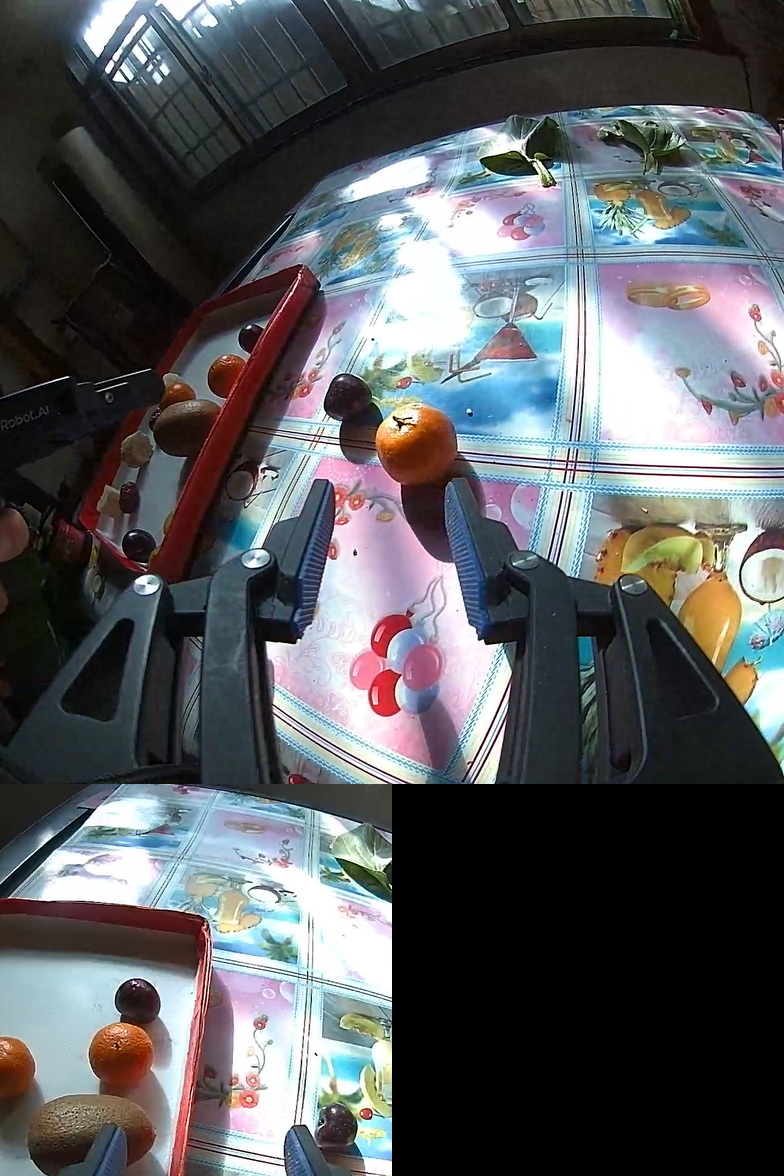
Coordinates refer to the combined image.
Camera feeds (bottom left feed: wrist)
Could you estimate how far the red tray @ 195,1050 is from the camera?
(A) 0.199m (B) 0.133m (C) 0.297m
(A) 0.199m

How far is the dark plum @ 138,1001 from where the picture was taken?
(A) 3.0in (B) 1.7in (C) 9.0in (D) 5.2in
(C) 9.0in

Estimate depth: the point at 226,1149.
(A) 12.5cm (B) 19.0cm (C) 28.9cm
(B) 19.0cm

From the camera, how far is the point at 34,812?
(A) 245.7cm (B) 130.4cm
(B) 130.4cm

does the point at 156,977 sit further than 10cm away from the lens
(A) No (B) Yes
(B) Yes

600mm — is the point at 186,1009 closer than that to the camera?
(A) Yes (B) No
(A) Yes

